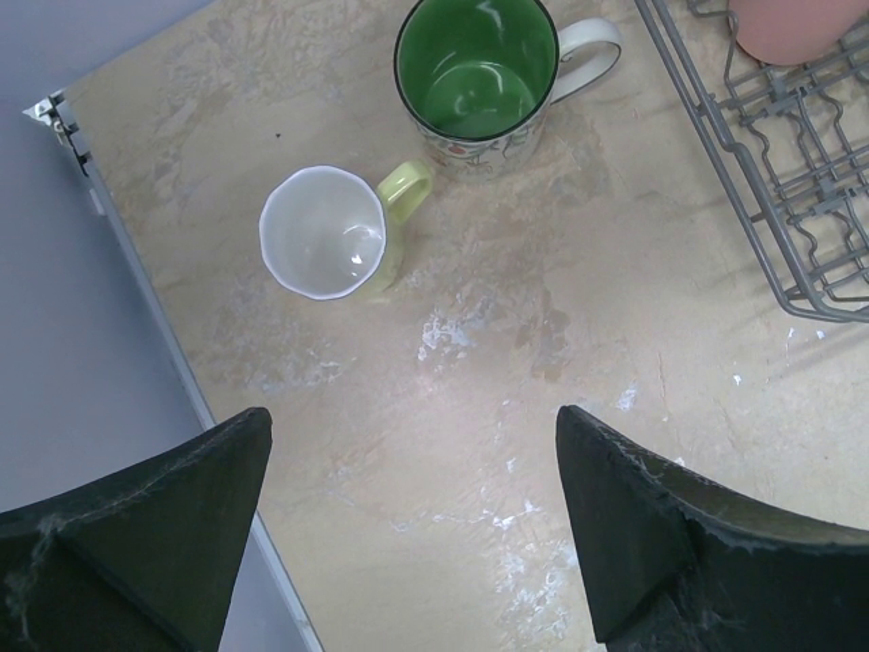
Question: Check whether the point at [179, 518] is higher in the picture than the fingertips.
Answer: no

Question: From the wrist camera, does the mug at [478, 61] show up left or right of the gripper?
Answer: right

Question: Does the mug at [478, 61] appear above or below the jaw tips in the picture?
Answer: above

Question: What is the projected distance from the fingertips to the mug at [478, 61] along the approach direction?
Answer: about 35.0 cm

